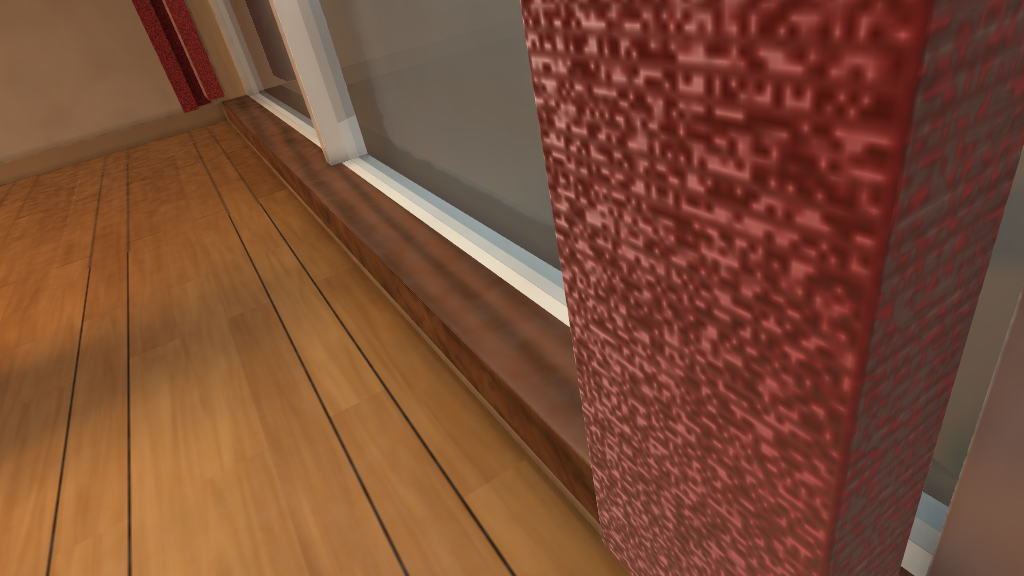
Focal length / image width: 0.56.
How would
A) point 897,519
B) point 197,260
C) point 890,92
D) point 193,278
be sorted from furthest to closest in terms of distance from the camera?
point 197,260 → point 193,278 → point 897,519 → point 890,92

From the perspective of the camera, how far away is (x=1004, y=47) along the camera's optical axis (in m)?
0.106

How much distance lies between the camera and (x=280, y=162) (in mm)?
1319

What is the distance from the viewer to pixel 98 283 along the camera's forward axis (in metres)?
2.048

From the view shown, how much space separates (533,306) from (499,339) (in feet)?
0.204

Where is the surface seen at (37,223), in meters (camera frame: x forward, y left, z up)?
(2.802, 2.285, 0.311)

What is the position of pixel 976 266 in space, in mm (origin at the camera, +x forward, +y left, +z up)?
(138, -110, 5)

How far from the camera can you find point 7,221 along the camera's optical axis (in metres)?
2.925

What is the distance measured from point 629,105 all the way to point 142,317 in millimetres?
1985

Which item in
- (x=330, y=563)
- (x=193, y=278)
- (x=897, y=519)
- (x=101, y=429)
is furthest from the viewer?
(x=193, y=278)

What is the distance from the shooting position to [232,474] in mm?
1131

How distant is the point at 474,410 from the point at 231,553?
0.481 meters

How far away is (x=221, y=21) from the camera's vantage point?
6.485ft

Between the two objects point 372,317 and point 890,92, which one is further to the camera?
point 372,317

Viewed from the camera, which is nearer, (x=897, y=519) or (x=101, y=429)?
(x=897, y=519)

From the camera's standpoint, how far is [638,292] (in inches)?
7.46

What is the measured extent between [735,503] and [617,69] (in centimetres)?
14.2

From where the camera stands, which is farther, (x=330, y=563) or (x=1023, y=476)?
(x=330, y=563)

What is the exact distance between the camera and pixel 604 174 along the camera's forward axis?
0.587 feet

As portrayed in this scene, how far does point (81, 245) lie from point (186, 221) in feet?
1.434

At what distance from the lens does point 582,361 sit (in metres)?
0.248

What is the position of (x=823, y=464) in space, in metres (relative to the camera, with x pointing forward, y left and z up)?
(0.149, -0.080, -0.045)

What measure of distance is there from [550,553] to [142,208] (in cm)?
266.6
